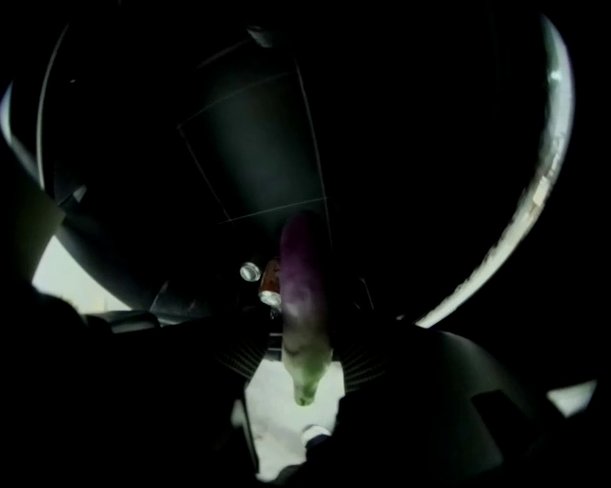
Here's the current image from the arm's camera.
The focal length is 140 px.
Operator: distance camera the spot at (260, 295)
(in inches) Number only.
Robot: 12.9
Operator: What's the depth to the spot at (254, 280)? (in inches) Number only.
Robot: 15.3
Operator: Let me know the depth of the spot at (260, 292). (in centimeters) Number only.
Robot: 32.5
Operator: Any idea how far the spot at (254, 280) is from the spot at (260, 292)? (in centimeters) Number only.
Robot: 7.4
